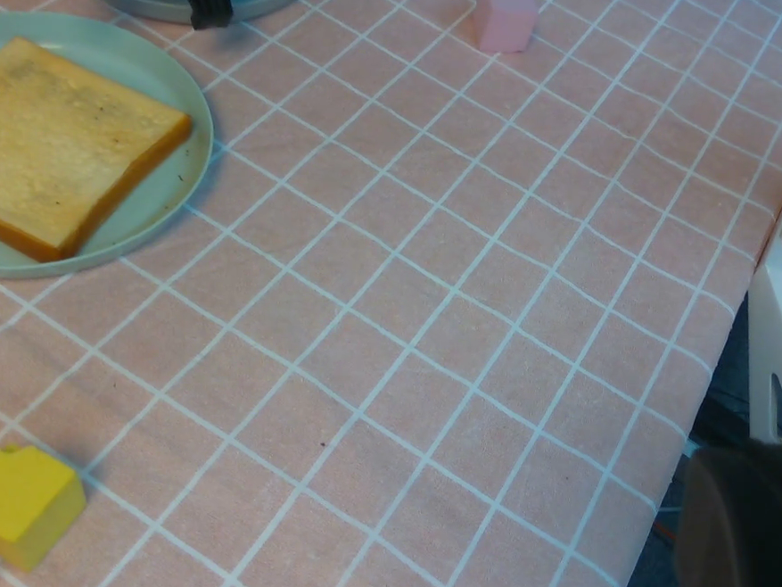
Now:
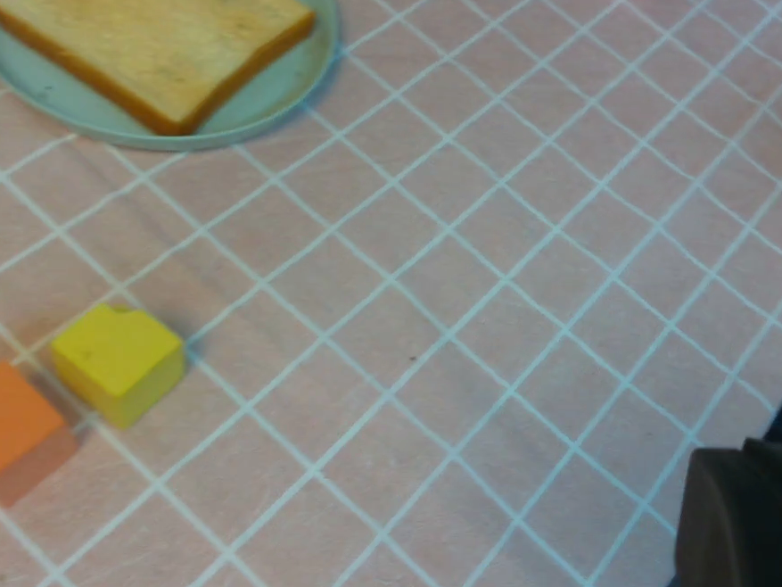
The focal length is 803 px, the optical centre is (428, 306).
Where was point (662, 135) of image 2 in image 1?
[546, 183]
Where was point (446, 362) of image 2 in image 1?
[357, 442]
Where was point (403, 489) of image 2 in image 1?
[326, 580]
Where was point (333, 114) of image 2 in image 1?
[219, 211]
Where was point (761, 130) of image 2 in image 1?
[639, 164]
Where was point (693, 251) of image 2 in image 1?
[589, 291]
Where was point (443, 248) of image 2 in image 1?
[343, 327]
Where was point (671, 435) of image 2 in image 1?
[589, 476]
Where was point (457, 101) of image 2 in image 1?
[342, 180]
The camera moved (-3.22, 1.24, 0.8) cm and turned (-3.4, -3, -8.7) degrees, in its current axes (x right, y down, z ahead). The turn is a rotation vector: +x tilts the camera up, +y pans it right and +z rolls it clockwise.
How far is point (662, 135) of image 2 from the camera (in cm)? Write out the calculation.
Same point in image 1: (546, 183)
Lens distortion: small
Corrected for the turn = (546, 183) rotated by (3.4, 3, 8.7) degrees = (612, 155)
Parallax in x = 612 - 662 = -50 px
Pixels from centre = 612 - 428 = 184 px
Depth = (focal length · move right - pixels from centre · move ahead) / parallax = (803 · (-3.22) - 184 · 0.8) / (-50) = (-2585.66 - 147.2) / (-50) = -2732.86 / (-50) = 54.7 cm
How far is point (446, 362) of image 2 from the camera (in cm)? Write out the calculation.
Same point in image 1: (357, 442)
Lens distortion: small
Corrected for the turn = (357, 442) rotated by (3.4, 3, 8.7) degrees = (384, 384)
Parallax in x = 384 - 446 = -62 px
Pixels from centre = 384 - 428 = -44 px
Depth = (focal length · move right - pixels from centre · move ahead) / parallax = (803 · (-3.22) - (-44) · 0.8) / (-62) = (-2585.66 - (-35.2)) / (-62) = -2550.46 / (-62) = 41.1 cm
